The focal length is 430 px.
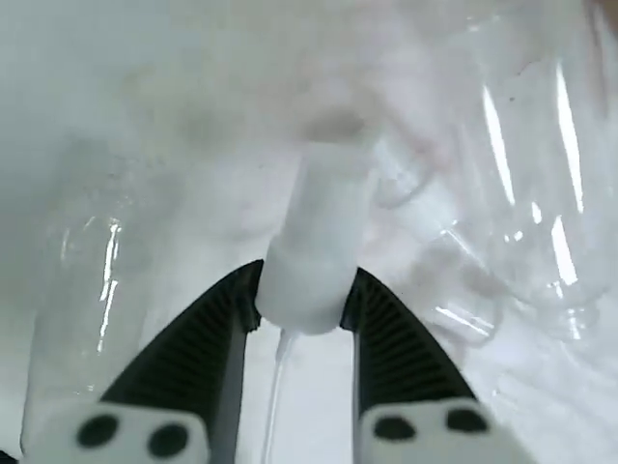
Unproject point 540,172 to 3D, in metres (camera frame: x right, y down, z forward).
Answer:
(0.083, -0.022, 0.162)

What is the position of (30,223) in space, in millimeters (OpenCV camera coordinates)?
(-108, -3, 165)

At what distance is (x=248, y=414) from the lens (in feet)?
0.632

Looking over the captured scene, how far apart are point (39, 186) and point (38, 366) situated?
77 mm

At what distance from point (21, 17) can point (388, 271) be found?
0.157 m

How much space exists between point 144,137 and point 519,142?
0.135 metres

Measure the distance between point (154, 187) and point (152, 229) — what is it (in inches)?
0.65

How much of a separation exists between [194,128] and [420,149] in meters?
0.082

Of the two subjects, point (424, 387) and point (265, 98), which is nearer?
point (424, 387)

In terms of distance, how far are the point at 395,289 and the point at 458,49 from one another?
9.1cm

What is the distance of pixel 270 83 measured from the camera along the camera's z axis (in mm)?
151

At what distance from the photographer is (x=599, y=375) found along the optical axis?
18.7cm

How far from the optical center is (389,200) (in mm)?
159

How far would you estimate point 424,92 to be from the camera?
0.154 meters

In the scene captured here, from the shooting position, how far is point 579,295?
176mm

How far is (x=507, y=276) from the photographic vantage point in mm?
173

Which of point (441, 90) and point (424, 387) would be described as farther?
point (441, 90)

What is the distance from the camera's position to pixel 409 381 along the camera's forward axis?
0.091 meters

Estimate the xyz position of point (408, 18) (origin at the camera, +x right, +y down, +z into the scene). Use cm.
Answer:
(3.1, -7.1, 14.6)

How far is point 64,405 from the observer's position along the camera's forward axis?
18.7 cm
